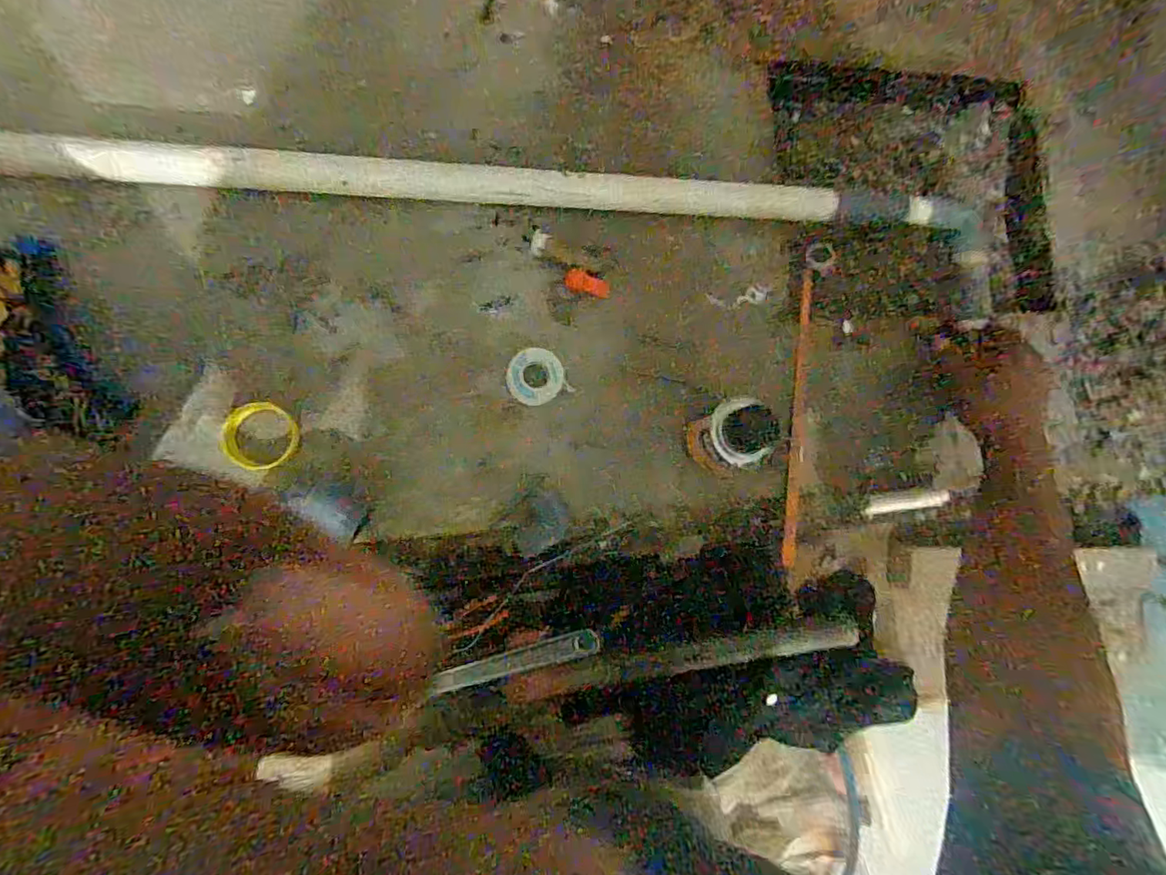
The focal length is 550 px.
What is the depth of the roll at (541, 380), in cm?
53.1
